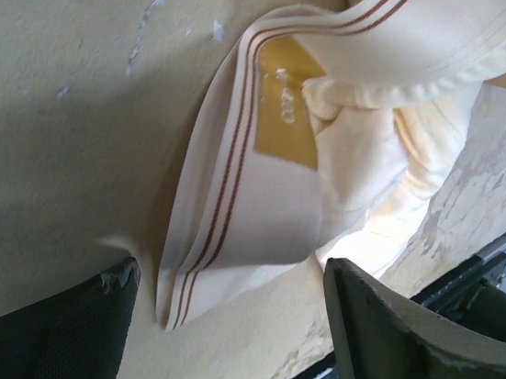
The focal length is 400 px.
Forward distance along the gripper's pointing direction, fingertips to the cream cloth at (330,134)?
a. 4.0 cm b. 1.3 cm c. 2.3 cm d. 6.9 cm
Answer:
a. 4.0 cm
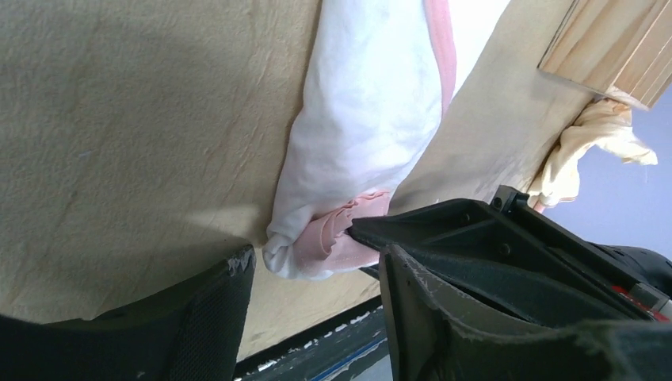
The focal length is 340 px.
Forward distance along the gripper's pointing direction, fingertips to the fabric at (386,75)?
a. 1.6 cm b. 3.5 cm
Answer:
b. 3.5 cm
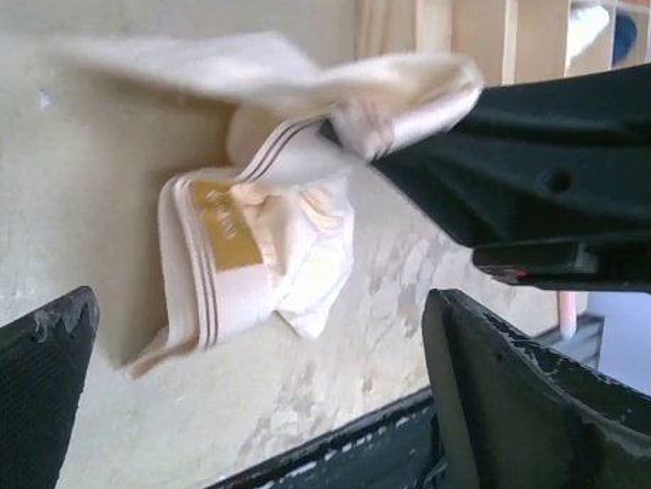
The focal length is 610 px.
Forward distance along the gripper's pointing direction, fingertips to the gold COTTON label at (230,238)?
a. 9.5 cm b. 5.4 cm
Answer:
a. 9.5 cm
